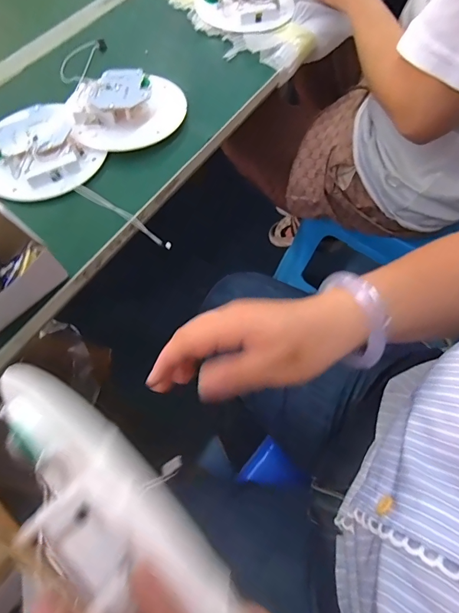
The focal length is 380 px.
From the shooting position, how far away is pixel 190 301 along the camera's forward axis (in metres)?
1.15

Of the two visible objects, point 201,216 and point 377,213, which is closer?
point 377,213

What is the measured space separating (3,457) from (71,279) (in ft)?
1.63

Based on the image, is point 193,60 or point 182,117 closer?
point 182,117

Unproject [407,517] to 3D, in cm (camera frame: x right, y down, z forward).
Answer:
(9.8, 11.6, 21.4)

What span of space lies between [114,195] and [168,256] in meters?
0.67

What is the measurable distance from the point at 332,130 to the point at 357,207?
0.474 feet

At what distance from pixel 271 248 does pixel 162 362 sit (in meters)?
0.96

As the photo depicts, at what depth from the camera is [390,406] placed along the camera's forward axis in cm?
37.3

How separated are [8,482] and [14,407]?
2.212ft

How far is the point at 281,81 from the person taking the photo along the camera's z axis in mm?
527

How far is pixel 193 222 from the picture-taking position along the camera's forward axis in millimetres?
1121

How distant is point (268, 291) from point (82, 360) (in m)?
0.41

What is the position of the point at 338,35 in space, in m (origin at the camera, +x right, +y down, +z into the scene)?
(0.165, -0.413, 0.559)

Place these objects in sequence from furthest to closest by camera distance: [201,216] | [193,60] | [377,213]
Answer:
[201,216] → [377,213] → [193,60]

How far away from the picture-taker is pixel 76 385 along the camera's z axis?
72.2cm

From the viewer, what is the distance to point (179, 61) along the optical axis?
0.52 m

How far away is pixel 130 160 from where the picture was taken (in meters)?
0.45

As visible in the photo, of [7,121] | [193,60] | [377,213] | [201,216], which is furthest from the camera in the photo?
[201,216]

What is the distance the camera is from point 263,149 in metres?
0.72

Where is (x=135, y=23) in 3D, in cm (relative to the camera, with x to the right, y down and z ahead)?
(-14.4, -43.4, 56.0)

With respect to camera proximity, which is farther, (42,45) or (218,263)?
(218,263)

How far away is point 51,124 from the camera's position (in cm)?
42.9
